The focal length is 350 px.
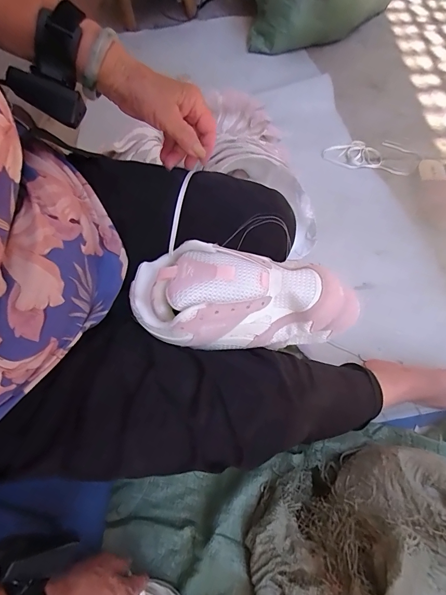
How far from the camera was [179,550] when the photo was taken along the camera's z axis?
0.55 m

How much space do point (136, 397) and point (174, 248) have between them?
0.545ft

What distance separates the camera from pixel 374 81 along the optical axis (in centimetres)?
108.6

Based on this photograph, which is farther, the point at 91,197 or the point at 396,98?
the point at 396,98

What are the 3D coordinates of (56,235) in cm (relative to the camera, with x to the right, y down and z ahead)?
(-14.5, -5.4, 29.8)

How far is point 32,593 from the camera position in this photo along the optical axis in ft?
1.02

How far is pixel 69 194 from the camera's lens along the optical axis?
328mm

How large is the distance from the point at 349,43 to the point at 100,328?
1.28 metres

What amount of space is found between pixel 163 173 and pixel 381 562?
1.722ft

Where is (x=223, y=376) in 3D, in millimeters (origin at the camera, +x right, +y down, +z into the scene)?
(0, 79, 351)

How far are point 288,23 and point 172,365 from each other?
1.19m

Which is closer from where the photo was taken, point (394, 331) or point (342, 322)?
point (342, 322)

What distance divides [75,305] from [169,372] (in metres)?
0.11

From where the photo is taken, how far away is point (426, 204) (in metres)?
0.86

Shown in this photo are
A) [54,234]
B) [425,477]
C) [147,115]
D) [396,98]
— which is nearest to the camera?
[54,234]

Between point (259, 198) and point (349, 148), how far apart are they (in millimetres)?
661

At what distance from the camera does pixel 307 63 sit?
1089 mm

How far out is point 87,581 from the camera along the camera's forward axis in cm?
37.0

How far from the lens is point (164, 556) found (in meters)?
0.55

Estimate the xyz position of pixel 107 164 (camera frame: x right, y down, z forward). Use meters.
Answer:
(-0.139, -0.159, 0.410)

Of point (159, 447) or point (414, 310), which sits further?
point (414, 310)

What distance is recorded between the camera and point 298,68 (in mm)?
1100

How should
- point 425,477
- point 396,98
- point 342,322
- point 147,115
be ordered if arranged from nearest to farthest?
point 147,115 < point 342,322 < point 425,477 < point 396,98
